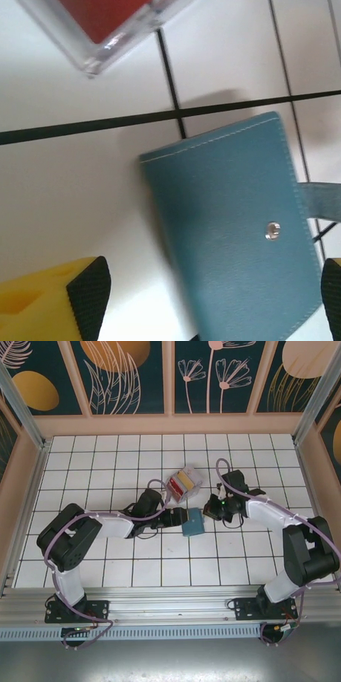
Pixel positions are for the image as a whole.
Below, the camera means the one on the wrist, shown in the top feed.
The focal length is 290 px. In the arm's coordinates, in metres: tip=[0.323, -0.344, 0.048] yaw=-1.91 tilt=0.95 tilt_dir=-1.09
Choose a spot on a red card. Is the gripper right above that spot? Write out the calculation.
Red card: pixel (116, 7)
Spot straight below the gripper: (152, 259)
Offset right in the image ≈ -0.033 m
Offset up in the image ≈ 0.084 m
Image right, in the arm's axes = (cos(yaw), sin(yaw)) = (cos(-1.91), sin(-1.91)) = (-0.333, -0.943)
Image up, in the arm's axes = (-sin(yaw), cos(yaw)) = (0.943, -0.333)
Move = offset right × image right + offset up × image up = -0.033 × (-0.333, -0.943) + 0.084 × (0.943, -0.333) = (0.090, 0.003) m
Goal = tip + move = (0.323, -0.344) + (0.090, 0.003) = (0.413, -0.341) m
Distance to move = √(0.090² + 0.003²) = 0.090 m
Lined up (within 0.02 m)? 0.090 ≥ 0.02, so no
